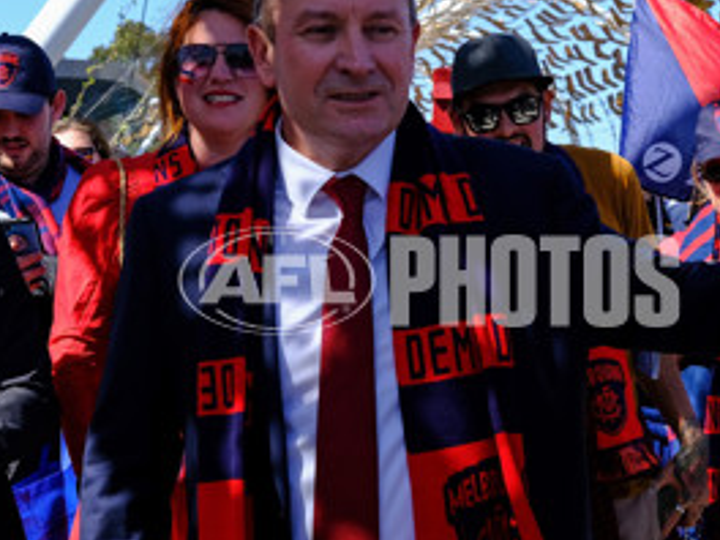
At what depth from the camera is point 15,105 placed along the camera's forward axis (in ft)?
18.4

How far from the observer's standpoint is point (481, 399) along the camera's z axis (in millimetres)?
2504

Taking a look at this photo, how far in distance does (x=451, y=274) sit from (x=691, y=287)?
457mm

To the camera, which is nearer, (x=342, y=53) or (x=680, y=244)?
(x=342, y=53)

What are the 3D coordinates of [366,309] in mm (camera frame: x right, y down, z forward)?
(13, 70, 2530)

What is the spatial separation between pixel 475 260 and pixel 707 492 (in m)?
2.00

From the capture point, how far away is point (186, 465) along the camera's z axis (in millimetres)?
2540

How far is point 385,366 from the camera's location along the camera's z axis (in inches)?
99.3

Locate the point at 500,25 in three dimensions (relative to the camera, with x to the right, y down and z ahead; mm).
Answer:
(1609, -2791, 16367)

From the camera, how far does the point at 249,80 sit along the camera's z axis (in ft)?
14.1

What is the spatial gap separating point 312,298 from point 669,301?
661 millimetres

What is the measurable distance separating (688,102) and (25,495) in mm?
5329

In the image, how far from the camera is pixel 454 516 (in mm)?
2424

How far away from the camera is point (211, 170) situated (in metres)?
2.78

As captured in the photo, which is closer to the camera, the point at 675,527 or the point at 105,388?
the point at 105,388

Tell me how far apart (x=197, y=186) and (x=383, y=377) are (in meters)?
0.53

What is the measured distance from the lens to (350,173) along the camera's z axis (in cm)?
264

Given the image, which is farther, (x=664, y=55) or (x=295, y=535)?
(x=664, y=55)

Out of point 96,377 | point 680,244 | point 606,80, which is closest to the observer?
point 96,377

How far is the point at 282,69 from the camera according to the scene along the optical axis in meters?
2.67

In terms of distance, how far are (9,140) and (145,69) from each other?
0.59 meters

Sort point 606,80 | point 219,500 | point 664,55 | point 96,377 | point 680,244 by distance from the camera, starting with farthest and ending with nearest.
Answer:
1. point 606,80
2. point 664,55
3. point 680,244
4. point 96,377
5. point 219,500

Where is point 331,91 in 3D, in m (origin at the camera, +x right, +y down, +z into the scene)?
(-0.05, -0.32, 2.61)
